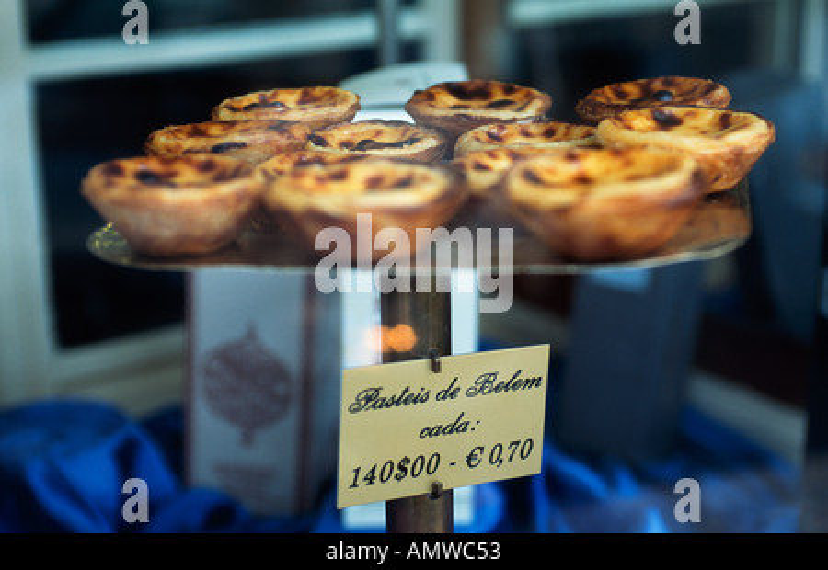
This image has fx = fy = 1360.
Let's figure out how wide the metal pole at (424, 348) is. A rough figure will do. My estimate is 0.03 m.
I need the length of the white price card at (440, 423). A rough figure will do. I make the white price card at (440, 423) about 0.09 m.
Looking at this picture, how long is the golden brown pastry tart at (368, 197)? A rough figure will do. My estimate is 0.07 m.
How far is the metal pole at (424, 348) from me, looking through this camera? A rough figure will do. The metal pole at (424, 348) sits about 0.57 m away.
How distant is the metal pole at (424, 348) from the golden brown pastry tart at (368, 197)? A rough figure will do. About 0.09 m.
